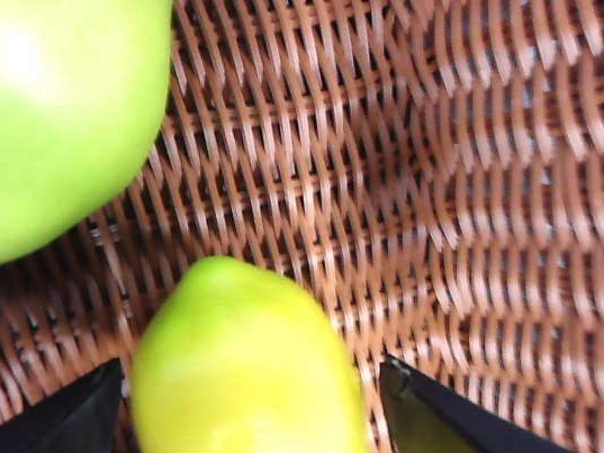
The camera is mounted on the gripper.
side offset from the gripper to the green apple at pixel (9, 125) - 1.4 inches to the left
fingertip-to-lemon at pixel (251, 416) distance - 0.9 inches
